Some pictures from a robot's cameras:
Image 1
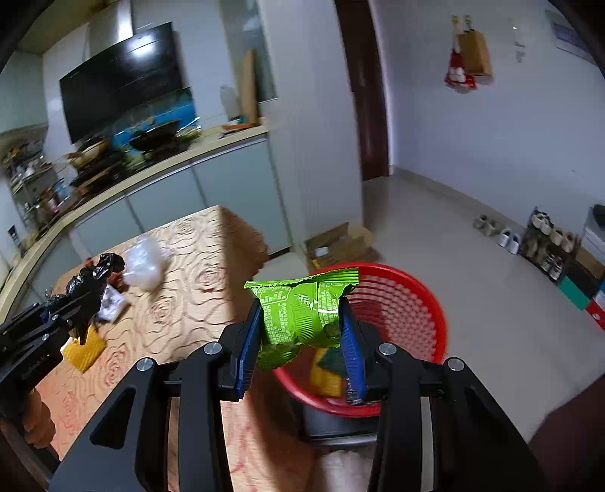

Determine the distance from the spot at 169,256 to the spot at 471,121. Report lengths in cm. 193.5 centimeters
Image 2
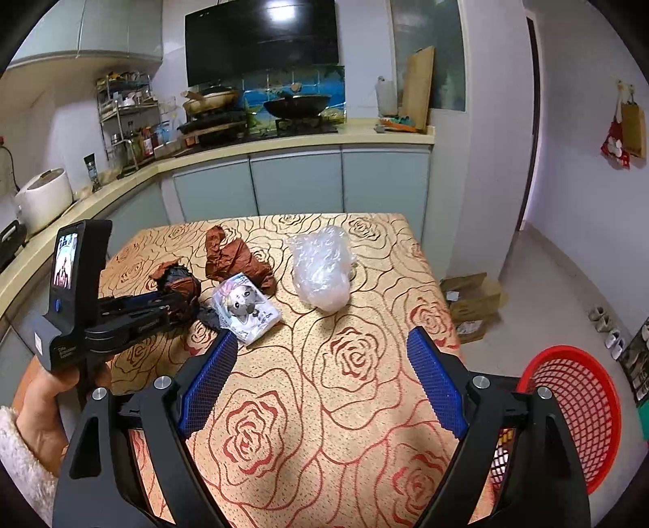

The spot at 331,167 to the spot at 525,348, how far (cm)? 121.9 centimeters
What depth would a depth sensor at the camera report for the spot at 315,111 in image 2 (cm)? 101.0 centimeters
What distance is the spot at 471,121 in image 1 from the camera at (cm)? 116.3 centimeters
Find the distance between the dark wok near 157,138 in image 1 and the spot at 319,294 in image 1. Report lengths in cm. 126.5 centimeters
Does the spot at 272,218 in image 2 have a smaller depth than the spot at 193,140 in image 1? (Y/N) Y
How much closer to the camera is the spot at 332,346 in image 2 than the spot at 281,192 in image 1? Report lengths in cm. 94.2 centimeters
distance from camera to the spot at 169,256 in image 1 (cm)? 41.4 centimeters
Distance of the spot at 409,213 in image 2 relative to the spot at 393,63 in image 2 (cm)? 94.4 centimeters
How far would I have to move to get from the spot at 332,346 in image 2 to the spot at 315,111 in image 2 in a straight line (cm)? 111.4 centimeters
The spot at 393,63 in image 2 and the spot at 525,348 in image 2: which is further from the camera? the spot at 393,63 in image 2
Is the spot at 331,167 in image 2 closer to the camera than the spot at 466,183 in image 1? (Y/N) Y
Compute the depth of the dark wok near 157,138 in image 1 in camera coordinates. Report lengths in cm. 94.1 centimeters
